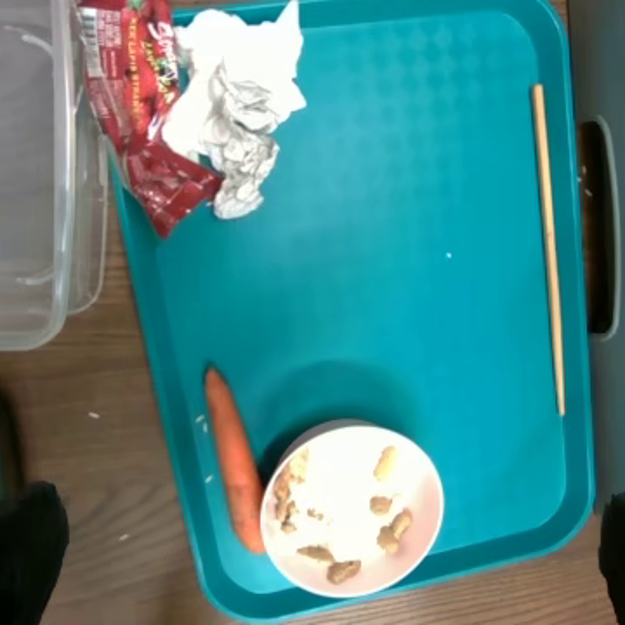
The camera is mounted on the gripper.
how far is the red wrapper in front of gripper along the direction its pointing
Answer in a sentence.
Projected onto the approach axis, the distance from the fingertips to the red wrapper comes to 27.4 cm.

Is the teal tray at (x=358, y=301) within a radius of 24 cm around the gripper fingertips? (Y/N)
N

How much should the hand move up or down, in its own frame, to line up with the red wrapper? Answer in a sentence.
In the wrist view, the vertical jog that puts the tool tip in line with the red wrapper is 6.1 cm up.

Tell me which way, left or right, the TCP should go for the red wrapper. Answer in a sentence.
To reach the red wrapper, the hand has to go left.

Ignoring left-right and up-down, how far ahead of the fingers along the gripper's pointing direction is the bowl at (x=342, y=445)? Answer in a sentence.
The gripper's remaining advance to be level with the bowl is 23.9 cm.

In which direction and by how much should the end effector translate sideways to align with the bowl? Answer in a sentence.
For the fingers to line up with the bowl, the hand should shift 0.6 cm right.

